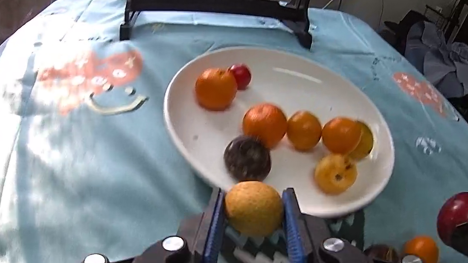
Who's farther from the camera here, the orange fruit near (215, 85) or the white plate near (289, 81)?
the white plate
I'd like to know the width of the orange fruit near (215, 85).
4.6cm
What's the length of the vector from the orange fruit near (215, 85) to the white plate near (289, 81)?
12.8cm
